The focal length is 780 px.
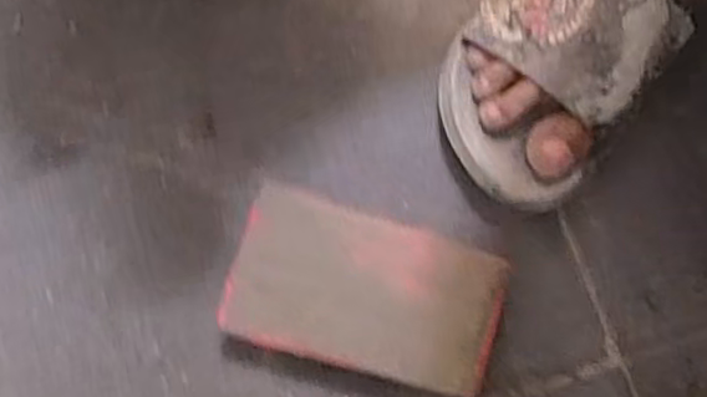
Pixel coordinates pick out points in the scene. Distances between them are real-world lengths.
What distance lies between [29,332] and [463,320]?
0.847 ft

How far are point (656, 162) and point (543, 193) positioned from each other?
0.260ft

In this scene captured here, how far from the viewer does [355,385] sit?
46.5cm

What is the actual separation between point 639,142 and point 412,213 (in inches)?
5.68

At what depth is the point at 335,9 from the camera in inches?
20.60

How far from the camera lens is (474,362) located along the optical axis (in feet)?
1.437

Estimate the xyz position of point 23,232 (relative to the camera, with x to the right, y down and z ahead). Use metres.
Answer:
(-0.203, 0.021, 0.476)

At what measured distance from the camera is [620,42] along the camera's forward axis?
450 mm

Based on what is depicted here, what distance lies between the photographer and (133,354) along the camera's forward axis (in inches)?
18.42

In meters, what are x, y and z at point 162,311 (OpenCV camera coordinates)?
(-0.116, 0.069, 0.472)

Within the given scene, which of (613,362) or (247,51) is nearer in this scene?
(613,362)

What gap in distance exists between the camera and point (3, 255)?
18.61 inches

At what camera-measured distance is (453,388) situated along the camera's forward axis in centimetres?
43.8

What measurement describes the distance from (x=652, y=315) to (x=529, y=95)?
15.2 centimetres

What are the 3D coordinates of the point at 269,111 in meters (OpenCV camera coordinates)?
(-0.054, -0.056, 0.504)

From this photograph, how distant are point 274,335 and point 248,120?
14.3 centimetres

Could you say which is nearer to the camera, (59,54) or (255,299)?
(255,299)

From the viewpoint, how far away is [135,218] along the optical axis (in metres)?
0.482

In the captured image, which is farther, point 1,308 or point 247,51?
point 247,51

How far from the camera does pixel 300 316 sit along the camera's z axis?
44.4cm

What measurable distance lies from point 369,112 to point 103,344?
217 mm
